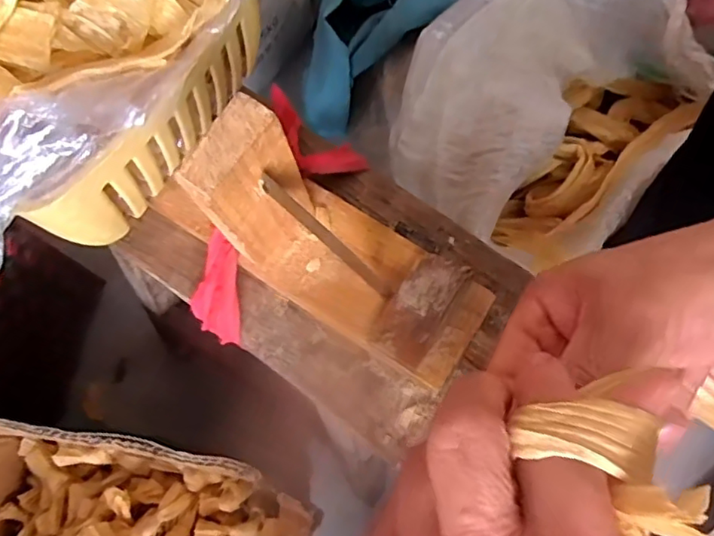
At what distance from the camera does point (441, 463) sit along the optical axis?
160mm

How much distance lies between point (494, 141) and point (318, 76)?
0.290 m

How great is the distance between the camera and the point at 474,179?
41.5 centimetres

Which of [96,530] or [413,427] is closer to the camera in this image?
[413,427]

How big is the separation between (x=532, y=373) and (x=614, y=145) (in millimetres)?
460

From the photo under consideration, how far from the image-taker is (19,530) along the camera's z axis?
0.564 meters

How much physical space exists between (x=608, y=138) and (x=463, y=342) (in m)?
0.369

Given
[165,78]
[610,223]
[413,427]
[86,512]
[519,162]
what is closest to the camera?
[165,78]

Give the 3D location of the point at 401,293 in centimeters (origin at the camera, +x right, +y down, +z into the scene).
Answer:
(2.2, 1.2, 29.9)

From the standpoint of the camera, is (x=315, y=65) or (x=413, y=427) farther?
(x=315, y=65)

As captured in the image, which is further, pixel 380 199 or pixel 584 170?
pixel 584 170

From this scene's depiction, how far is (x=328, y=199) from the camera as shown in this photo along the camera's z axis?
327 mm

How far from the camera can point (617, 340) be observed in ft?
0.648

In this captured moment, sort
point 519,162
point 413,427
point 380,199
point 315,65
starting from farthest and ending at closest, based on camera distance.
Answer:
point 315,65 > point 519,162 > point 380,199 > point 413,427

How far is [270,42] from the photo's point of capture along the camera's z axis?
0.659 metres

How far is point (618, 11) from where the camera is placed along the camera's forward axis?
532mm

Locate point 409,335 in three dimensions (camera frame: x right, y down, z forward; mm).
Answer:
(26, 33, 294)

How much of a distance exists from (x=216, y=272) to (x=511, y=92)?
0.257 m

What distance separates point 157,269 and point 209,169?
140 mm

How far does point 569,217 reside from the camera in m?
0.538

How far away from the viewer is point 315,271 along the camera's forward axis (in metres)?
0.315

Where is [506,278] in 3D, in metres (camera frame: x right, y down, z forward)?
(0.083, 0.006, 0.333)

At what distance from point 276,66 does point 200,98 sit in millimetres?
416
